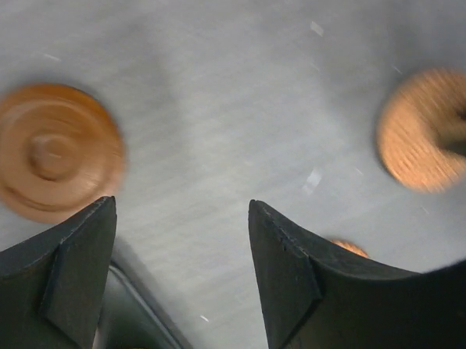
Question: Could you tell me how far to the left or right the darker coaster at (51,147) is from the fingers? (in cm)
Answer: 10.1 cm to the left

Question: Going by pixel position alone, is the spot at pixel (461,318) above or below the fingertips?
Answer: below

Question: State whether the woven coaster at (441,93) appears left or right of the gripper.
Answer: right

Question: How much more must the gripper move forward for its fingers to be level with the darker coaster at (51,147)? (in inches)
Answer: approx. 3.7 in

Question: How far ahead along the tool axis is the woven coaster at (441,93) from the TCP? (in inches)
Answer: approx. 5.5 in

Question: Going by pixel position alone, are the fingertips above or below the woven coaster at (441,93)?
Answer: below

